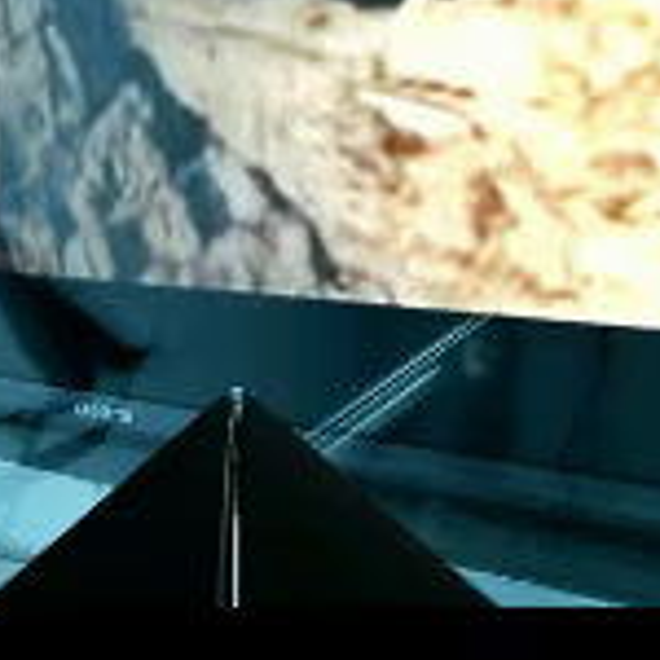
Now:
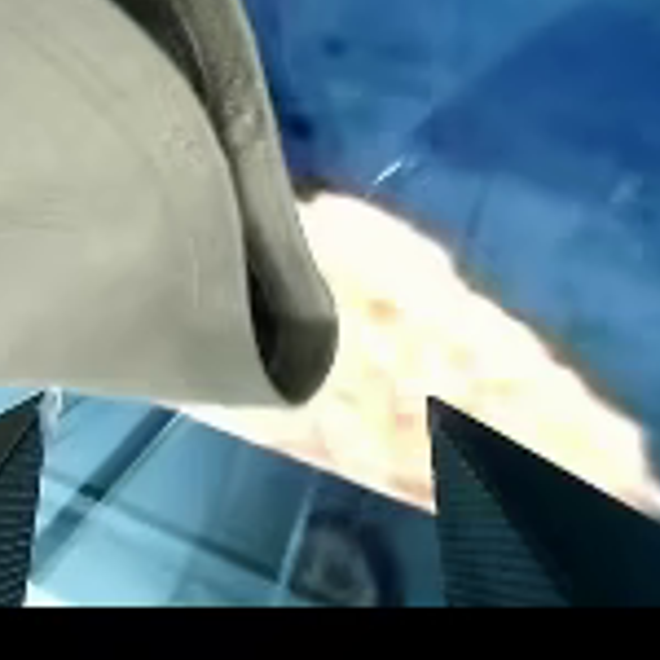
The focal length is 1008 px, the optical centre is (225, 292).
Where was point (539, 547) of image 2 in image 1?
on the gripper
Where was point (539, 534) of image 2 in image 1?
on the gripper
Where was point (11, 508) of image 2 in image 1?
on the gripper
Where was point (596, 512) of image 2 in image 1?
on the gripper
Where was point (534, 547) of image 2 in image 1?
on the gripper
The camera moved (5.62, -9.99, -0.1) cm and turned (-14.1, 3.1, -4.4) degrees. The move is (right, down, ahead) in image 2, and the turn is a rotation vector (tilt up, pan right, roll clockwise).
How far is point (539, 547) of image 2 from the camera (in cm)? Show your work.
Same point in image 1: it moves with the camera, so can't triangulate
Depth ≈ 14.5 cm
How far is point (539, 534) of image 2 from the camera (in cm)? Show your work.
Same point in image 1: it moves with the camera, so can't triangulate
Depth ≈ 14.6 cm
